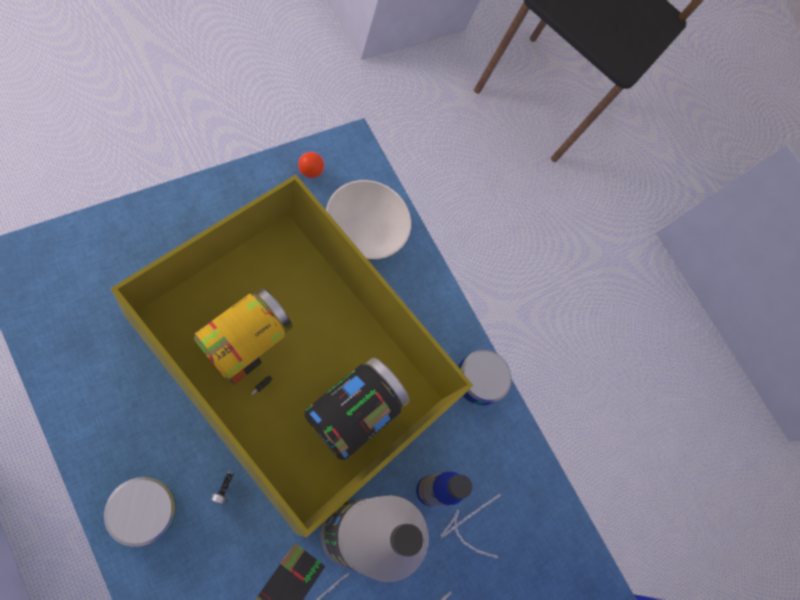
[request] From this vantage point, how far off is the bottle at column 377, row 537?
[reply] ~642 millimeters
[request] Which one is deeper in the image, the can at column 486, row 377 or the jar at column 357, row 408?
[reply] the can
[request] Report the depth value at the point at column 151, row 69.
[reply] ~2017 millimeters
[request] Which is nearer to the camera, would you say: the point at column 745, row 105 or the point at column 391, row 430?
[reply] the point at column 391, row 430
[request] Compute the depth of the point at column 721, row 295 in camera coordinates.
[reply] ~2171 millimeters
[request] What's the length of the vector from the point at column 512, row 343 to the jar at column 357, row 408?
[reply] ~1292 millimeters
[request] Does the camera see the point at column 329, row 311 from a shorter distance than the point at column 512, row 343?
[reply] yes
